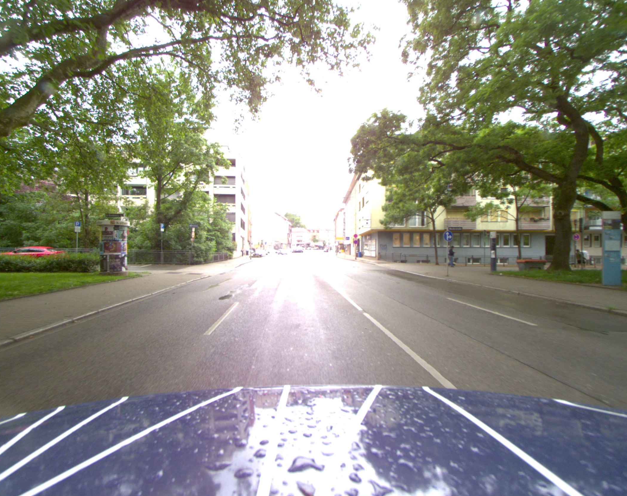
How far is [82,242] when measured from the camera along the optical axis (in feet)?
77.4

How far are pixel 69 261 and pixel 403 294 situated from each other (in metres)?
18.3

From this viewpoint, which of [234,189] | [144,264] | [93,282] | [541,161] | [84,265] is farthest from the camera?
[234,189]

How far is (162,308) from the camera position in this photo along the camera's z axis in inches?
292

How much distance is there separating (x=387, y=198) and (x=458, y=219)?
12.9 m

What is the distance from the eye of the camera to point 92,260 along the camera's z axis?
1488 cm

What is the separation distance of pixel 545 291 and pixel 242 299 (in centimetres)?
1136

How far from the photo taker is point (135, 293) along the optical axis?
31.2 feet

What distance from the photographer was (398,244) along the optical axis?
116ft

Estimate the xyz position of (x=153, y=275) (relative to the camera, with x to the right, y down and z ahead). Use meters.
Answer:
(-9.62, 1.62, 15.28)

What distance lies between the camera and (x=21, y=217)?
22.1 m

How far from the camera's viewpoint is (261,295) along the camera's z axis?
9.47 meters

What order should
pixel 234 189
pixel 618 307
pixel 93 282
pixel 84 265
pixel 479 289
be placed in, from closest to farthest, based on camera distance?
pixel 618 307 < pixel 93 282 < pixel 479 289 < pixel 84 265 < pixel 234 189

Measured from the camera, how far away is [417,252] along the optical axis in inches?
1400

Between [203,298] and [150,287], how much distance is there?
363cm

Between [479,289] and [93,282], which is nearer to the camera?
[93,282]

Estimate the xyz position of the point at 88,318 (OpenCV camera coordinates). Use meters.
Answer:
(-5.54, 1.73, 6.10)

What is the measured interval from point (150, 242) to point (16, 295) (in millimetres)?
16776

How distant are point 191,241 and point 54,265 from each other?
10752mm

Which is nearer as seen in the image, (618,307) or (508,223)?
(618,307)

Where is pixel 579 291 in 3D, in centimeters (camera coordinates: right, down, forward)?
(977, 161, 1104)

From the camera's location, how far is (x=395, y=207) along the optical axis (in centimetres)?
2242
